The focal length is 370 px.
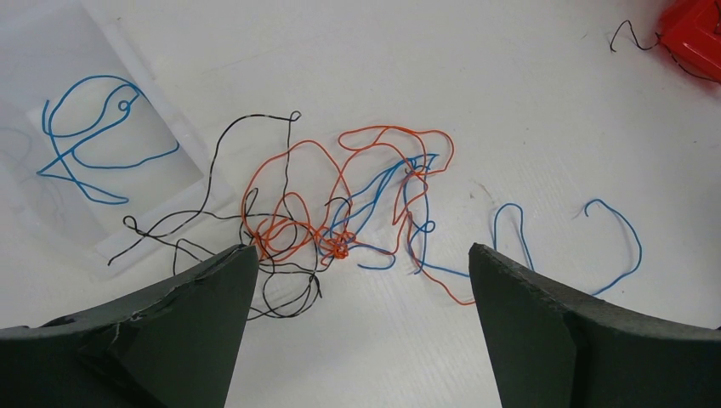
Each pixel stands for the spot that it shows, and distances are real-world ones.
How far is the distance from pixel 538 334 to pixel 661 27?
1.740 ft

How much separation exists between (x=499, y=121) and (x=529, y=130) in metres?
0.034

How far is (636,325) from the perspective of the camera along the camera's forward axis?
69mm

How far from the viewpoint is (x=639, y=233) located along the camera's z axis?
1.274ft

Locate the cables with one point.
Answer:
(340, 230)

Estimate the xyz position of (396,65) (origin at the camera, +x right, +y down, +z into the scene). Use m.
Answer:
(0.032, -0.147, 0.381)

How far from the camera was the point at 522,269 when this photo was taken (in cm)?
11.3

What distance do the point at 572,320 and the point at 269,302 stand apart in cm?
28.5

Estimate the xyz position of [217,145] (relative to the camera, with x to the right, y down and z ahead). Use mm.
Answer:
(-137, -57, 340)

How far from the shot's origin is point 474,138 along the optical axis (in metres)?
0.380

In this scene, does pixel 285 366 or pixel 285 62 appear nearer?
pixel 285 366

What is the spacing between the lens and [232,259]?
0.406 ft

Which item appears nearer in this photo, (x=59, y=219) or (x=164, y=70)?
(x=59, y=219)

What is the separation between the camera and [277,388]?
313mm

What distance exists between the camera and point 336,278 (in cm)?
33.6

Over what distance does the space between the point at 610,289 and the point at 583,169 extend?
0.127 meters

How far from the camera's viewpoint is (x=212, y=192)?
11.76 inches

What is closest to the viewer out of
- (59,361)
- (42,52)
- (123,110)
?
(59,361)
